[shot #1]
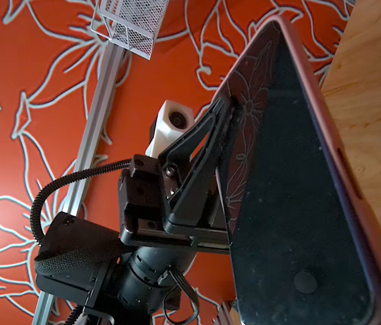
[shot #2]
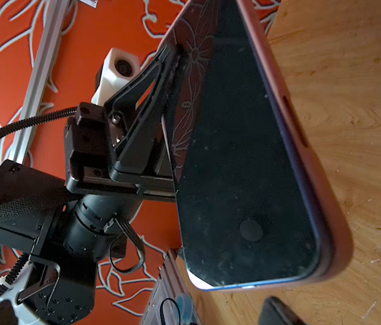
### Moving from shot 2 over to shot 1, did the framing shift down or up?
up

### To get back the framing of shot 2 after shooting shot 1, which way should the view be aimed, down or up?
down

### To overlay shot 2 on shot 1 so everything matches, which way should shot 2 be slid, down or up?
down

